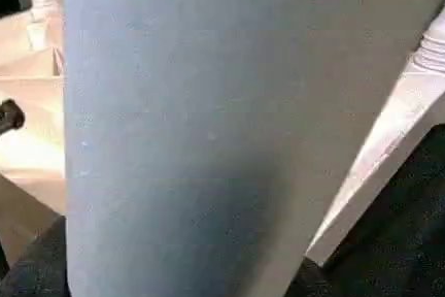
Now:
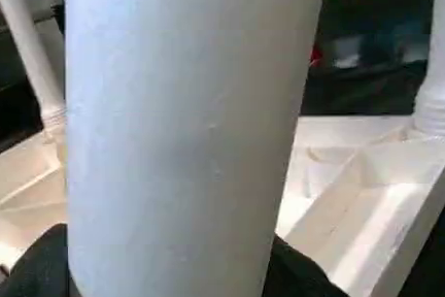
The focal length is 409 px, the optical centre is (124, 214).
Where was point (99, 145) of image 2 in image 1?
moved
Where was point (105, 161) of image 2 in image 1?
moved
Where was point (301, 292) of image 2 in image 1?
on the gripper
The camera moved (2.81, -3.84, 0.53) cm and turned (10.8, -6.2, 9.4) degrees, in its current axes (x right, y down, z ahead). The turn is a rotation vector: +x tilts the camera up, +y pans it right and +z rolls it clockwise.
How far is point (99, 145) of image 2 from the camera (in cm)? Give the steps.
Same point in image 1: it moved, so can't triangulate
Depth ~ 6.2 cm
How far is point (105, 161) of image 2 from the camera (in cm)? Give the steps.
Same point in image 1: it moved, so can't triangulate
Depth ~ 6.2 cm
